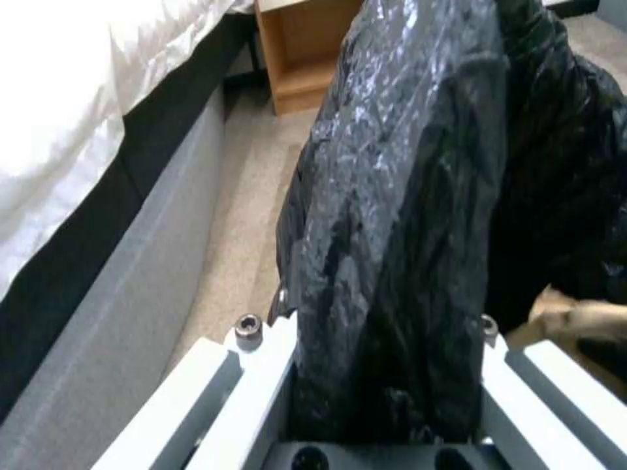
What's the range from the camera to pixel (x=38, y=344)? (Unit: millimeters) 365mm.
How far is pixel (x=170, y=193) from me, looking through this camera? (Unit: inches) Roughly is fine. 24in.
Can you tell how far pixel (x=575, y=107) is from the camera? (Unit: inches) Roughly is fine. 7in.
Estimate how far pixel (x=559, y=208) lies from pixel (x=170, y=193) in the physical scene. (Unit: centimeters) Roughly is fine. 60cm.
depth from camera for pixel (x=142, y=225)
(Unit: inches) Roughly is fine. 21in.
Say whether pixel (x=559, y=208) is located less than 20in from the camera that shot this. Yes.
